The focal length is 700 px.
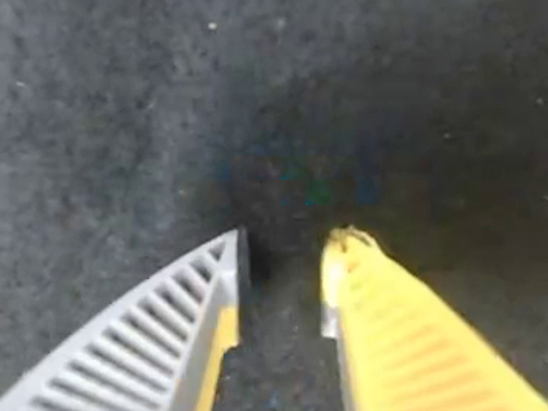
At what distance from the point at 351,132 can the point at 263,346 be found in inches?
1.65

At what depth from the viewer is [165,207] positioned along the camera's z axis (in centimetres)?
11.0

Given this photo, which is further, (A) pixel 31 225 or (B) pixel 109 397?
(A) pixel 31 225

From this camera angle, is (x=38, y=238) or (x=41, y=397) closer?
(x=41, y=397)

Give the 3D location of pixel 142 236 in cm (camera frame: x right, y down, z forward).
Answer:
(-2.1, 0.5, 11.3)

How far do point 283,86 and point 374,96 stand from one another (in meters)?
0.014

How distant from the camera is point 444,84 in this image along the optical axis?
0.101 metres

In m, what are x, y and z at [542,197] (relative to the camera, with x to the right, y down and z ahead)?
(0.042, -0.001, 0.110)

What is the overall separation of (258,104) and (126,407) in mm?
44

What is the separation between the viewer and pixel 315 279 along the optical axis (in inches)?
4.61

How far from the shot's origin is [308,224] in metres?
0.112

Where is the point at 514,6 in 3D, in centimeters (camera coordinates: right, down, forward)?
(3.3, -2.7, 9.6)

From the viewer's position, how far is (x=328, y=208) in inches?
4.37

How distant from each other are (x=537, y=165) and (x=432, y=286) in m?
0.026

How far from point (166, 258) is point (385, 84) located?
0.045 meters

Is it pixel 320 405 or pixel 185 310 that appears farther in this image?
pixel 320 405

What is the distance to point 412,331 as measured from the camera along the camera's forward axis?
0.321ft

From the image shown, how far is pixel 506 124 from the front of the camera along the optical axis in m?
0.104

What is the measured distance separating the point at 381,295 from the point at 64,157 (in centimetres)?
5.1

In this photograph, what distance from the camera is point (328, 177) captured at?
0.355 ft

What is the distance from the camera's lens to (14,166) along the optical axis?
0.351 feet
